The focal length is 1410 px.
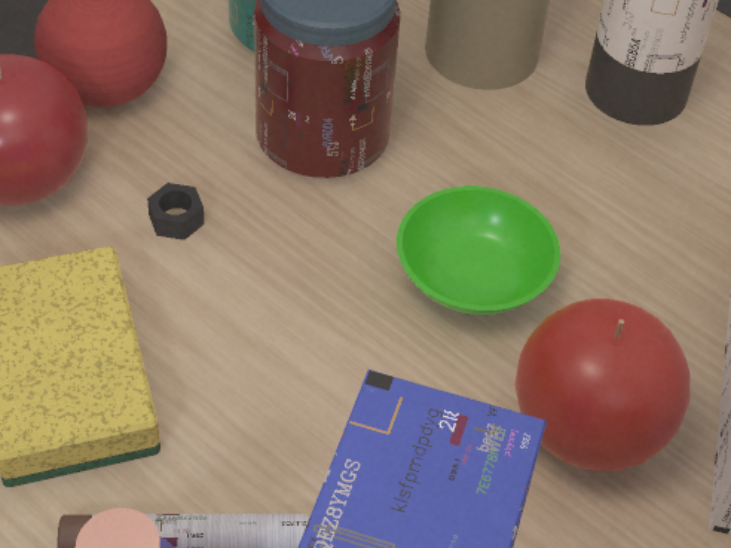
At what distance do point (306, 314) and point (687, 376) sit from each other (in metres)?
0.190

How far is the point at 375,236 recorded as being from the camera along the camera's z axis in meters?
0.733

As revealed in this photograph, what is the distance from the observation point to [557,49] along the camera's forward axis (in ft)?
2.743

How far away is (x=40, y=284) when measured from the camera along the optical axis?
0.669 metres

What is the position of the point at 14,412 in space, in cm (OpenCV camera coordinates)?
(-15.5, 6.1, 62.2)

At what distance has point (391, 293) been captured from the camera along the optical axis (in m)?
0.709

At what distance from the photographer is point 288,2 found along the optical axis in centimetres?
68.3

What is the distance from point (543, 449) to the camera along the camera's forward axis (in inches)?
25.76

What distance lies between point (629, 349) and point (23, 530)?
0.274 metres

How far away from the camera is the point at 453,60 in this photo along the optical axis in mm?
801

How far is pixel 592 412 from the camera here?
599mm

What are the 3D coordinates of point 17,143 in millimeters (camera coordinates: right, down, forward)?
(-169, -63, 683)

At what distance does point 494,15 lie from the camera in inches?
30.23

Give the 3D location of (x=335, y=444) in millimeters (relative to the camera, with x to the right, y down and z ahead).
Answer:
(-14, 79, 650)
